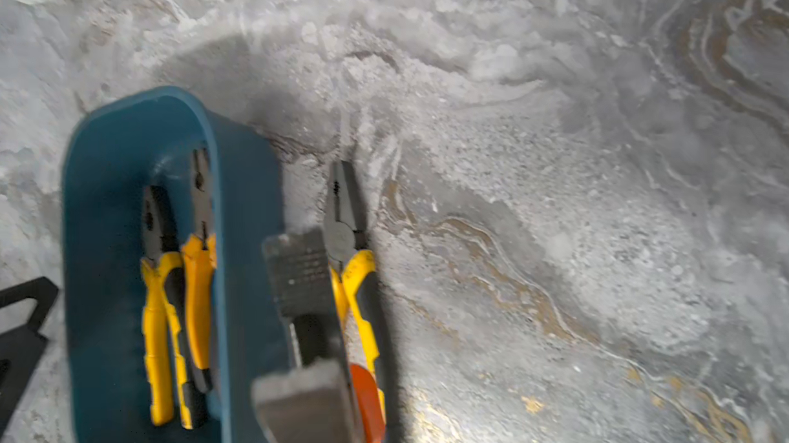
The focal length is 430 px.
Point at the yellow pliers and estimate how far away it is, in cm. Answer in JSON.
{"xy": [159, 263], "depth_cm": 33.4}
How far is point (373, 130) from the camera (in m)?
0.258
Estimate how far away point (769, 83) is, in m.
0.170
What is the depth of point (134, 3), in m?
0.373
